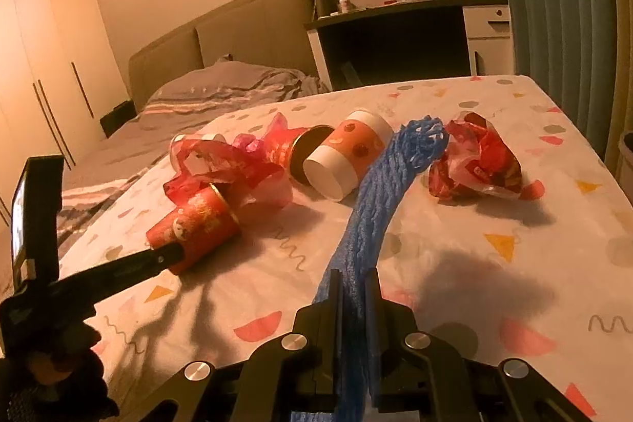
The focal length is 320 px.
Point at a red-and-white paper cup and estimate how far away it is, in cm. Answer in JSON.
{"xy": [335, 168], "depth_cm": 28.8}
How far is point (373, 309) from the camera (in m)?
0.09
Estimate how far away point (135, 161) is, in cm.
108.9
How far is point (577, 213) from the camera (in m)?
0.22
